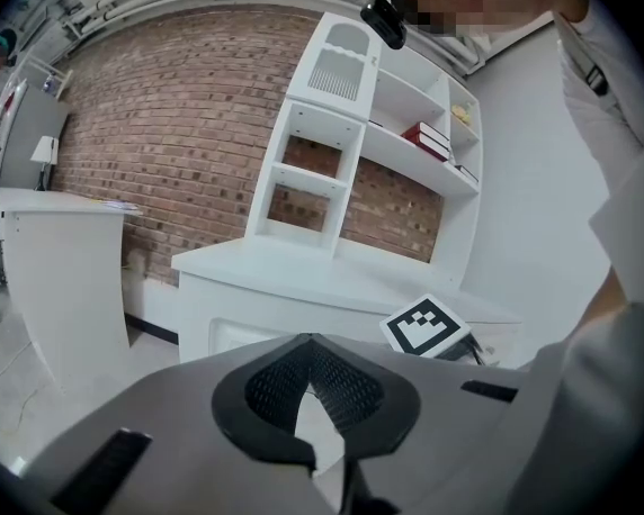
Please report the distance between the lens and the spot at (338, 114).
The depth of the spot at (338, 114) is 48.1 centimeters.
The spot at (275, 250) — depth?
In this image, the depth of the spot at (275, 250) is roughly 40.2 centimeters.
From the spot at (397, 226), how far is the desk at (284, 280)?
The estimated distance from the desk at (284, 280) to the spot at (397, 226) is 91.7 centimeters.
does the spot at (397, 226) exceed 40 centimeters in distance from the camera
Yes.
